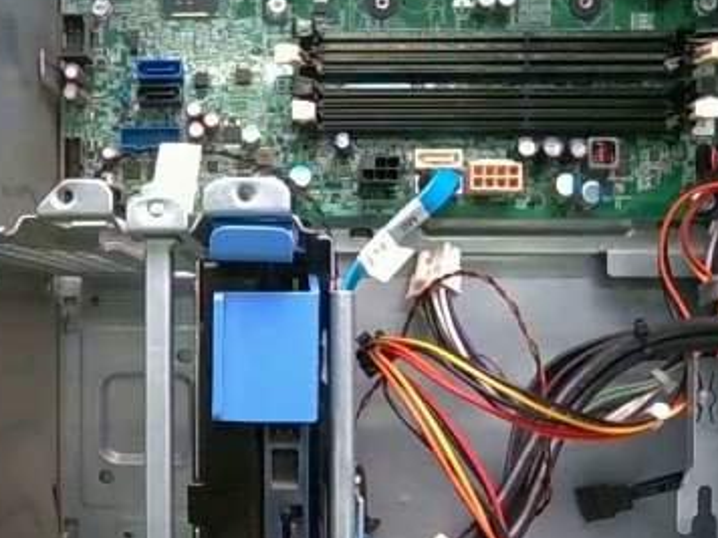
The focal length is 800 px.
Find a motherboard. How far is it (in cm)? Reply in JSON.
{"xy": [351, 15], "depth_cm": 29.8}
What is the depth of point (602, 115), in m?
0.288
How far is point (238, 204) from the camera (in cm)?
15.7
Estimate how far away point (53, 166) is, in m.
0.298
